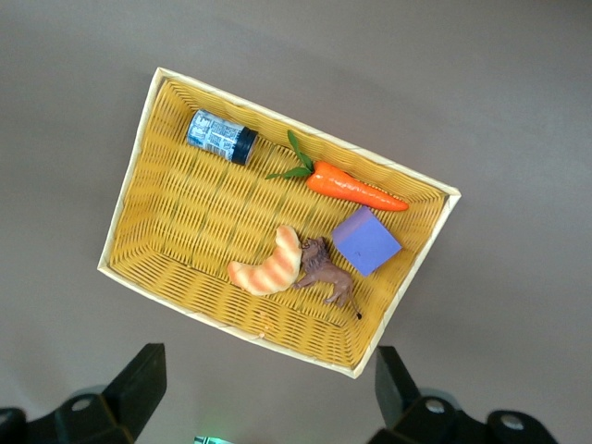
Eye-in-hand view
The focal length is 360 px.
> How far away from the viewer does the point at (x=486, y=426) sit, in centimeters? Answer in a sentence.
Looking through the camera, the point at (x=486, y=426) is about 10.0 cm away.
> Tell me how far into the scene the yellow basket at (x=166, y=231) sits, measured from the camera. In centimeters, please. Answer in a sentence.
The camera sees the yellow basket at (x=166, y=231) at a depth of 52.4 cm.
> Out of the point at (x=347, y=236) and the point at (x=276, y=409), which is closer in? Answer in a sentence.
The point at (x=347, y=236) and the point at (x=276, y=409) differ in depth, and the closer of them is the point at (x=347, y=236).
> Which is closer to the camera if you compare the point at (x=277, y=124) and the point at (x=277, y=197)? Answer in a sentence.
Measured from the camera, the closer of the point at (x=277, y=124) and the point at (x=277, y=197) is the point at (x=277, y=124).
> Estimate the real-world distance between the point at (x=242, y=84) and the yellow basket at (x=166, y=231). In centimeters, please. Answer in a sentence.
The distance separating the point at (x=242, y=84) and the yellow basket at (x=166, y=231) is roughly 23.5 cm.
